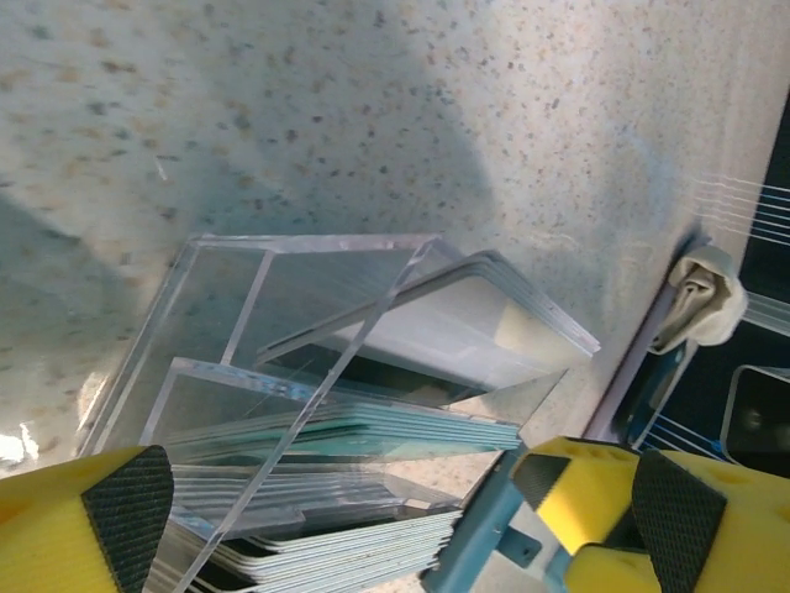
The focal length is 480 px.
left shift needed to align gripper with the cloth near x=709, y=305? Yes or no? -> No
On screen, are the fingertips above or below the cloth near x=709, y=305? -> Below
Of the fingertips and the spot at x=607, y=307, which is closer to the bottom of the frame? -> The fingertips
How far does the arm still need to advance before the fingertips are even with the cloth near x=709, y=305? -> 0.324 meters
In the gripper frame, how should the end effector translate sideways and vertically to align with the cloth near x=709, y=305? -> Right: 0.282 meters / down: 0.134 meters
